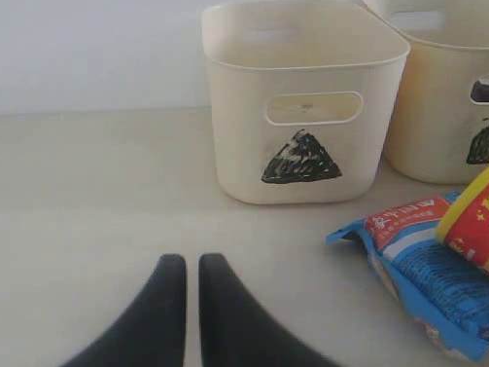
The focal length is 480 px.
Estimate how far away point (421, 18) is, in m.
0.60
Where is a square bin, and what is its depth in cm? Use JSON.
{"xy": [450, 82], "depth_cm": 41.3}
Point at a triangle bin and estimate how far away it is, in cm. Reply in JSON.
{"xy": [303, 91], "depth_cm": 38.3}
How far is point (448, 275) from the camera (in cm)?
30.7
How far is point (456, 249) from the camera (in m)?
0.31
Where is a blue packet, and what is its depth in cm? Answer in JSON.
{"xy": [439, 275], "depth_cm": 30.8}
